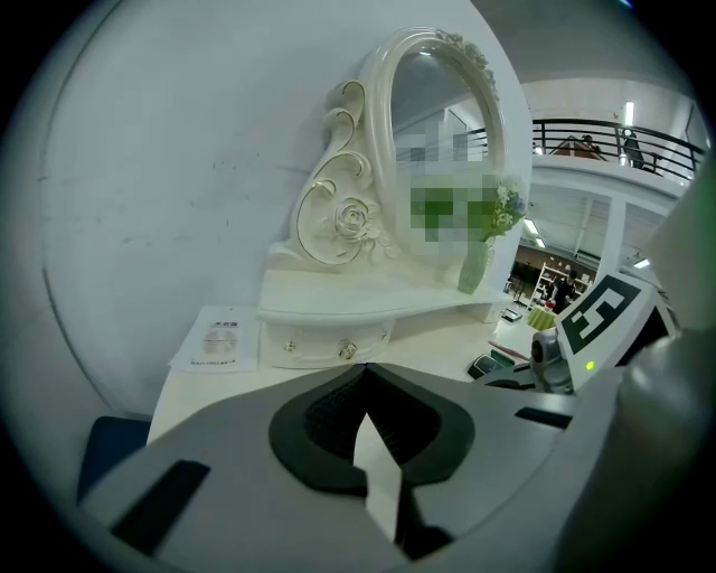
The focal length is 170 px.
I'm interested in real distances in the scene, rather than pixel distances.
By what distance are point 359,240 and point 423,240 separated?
0.485ft

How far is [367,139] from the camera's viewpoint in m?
0.219

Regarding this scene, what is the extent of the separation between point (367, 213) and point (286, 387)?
264 mm

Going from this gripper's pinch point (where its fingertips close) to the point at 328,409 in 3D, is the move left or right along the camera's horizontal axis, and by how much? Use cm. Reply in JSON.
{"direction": "left", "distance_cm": 2.2}

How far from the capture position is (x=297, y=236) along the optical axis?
0.781ft

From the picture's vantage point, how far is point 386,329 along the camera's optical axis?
0.767 feet

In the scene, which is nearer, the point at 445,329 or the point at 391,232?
the point at 391,232

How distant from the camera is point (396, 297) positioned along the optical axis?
0.251m

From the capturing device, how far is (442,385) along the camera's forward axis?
74mm

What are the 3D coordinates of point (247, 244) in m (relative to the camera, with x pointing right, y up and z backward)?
(-0.183, 0.066, -0.245)

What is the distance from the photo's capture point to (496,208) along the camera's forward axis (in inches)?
9.91

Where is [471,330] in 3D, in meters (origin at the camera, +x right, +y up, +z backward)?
(0.295, -0.121, -0.387)

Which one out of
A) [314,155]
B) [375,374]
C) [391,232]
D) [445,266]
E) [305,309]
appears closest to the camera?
[375,374]

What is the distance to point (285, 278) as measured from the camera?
229 mm

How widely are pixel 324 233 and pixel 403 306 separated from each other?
0.523 ft

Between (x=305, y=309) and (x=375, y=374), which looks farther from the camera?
(x=305, y=309)

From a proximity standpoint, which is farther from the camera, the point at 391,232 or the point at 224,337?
the point at 391,232

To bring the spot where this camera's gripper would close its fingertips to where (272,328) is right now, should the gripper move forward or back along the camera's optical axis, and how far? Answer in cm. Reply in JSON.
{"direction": "forward", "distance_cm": 5.4}

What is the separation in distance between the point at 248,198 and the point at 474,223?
1.406 ft

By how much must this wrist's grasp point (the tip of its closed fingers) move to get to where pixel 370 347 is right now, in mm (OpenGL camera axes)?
(9, -34, -116)

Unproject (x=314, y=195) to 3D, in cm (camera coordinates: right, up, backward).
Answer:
(-6.4, 13.1, -22.6)

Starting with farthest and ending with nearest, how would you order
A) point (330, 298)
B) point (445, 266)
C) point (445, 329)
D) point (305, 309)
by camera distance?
point (445, 266)
point (445, 329)
point (330, 298)
point (305, 309)

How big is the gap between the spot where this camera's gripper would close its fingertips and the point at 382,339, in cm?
13.0

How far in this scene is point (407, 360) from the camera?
0.249 m

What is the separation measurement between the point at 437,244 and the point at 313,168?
0.302 metres

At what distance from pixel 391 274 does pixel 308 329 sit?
0.741 ft

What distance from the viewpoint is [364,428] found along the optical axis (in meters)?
0.139
